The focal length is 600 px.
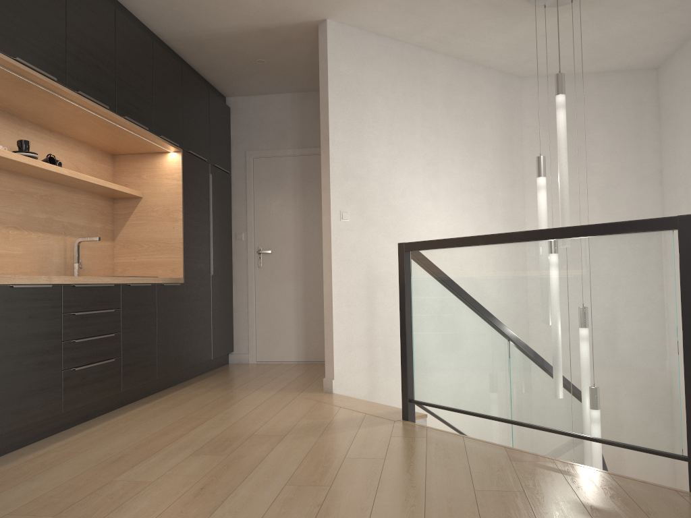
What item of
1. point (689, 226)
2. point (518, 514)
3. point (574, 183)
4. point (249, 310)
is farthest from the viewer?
point (249, 310)

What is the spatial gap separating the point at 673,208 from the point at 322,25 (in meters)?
3.41

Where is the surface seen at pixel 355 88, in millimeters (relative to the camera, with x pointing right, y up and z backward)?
(73, 1280, -4476)

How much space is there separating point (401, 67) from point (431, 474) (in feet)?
11.0

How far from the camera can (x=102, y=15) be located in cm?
371

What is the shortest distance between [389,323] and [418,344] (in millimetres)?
1262

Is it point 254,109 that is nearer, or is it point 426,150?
point 426,150

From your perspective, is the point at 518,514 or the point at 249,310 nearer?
the point at 518,514

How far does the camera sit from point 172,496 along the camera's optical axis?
2230mm

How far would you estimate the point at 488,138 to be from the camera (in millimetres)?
5373

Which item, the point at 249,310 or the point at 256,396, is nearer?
the point at 256,396

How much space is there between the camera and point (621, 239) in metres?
2.39

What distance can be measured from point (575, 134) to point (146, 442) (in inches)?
181

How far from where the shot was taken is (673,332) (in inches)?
87.8

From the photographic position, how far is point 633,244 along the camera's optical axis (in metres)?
2.35

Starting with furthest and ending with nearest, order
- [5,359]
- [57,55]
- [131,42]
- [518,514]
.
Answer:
[131,42] → [57,55] → [5,359] → [518,514]

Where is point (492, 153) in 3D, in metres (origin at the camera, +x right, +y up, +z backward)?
(1.33, 0.95, -5.40)

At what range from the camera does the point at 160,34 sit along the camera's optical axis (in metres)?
4.54

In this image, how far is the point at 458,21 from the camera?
14.6ft

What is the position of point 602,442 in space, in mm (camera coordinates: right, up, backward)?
(1049, -749, -2438)

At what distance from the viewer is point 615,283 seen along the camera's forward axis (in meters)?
2.41

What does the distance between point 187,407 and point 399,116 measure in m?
2.68

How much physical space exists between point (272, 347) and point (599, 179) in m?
3.51
